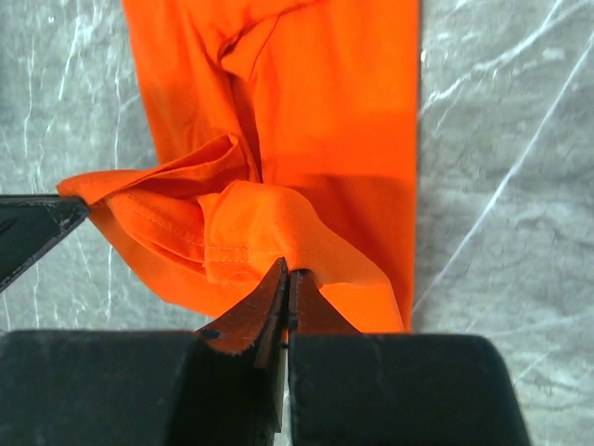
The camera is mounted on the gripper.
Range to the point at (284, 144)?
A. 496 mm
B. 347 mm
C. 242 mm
C
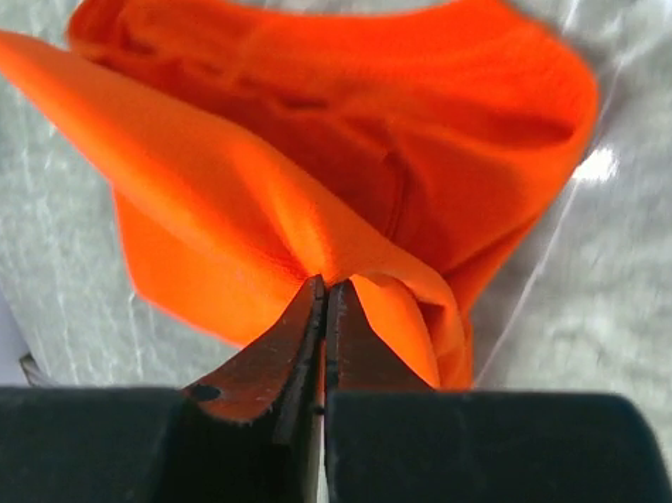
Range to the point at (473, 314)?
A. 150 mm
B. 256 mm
B
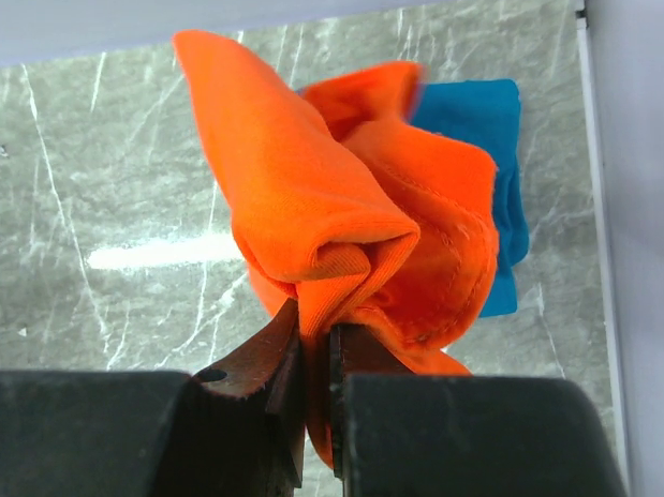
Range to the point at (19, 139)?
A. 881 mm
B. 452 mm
B
